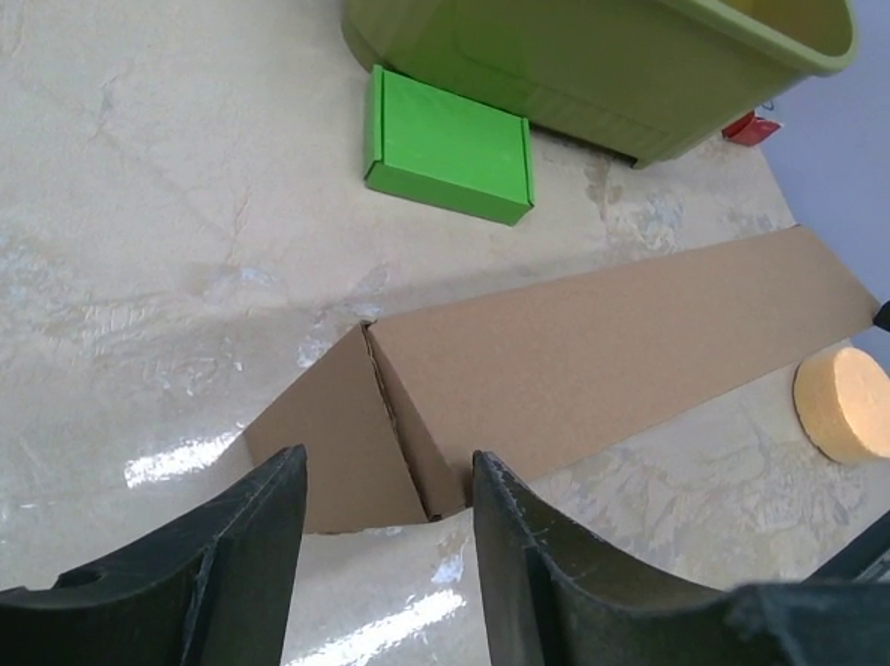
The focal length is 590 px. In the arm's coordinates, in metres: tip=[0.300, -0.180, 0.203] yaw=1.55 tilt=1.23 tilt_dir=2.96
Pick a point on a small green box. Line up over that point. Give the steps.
Small green box: at (448, 150)
Where the gripper would land: (251, 524)
Gap right in the image ≈ 0.107 m
Gap up in the image ≈ 0.259 m
Image right, in the arm's axes = (cos(yaw), sin(yaw)) = (cos(1.55), sin(1.55)) = (0.021, 1.000)
Image up, in the arm's axes = (-sin(yaw), cos(yaw)) = (-1.000, 0.021)
Move = gap right × image right + gap up × image up = 0.107 × (0.021, 1.000) + 0.259 × (-1.000, 0.021) = (-0.257, 0.112) m
New position = tip + move = (0.300, -0.180) + (-0.257, 0.112) = (0.043, -0.068) m
Distance to move = √((-0.257)² + 0.112²) = 0.280 m
Lined up to begin with (within 0.02 m)? 0.280 ≥ 0.02, so no
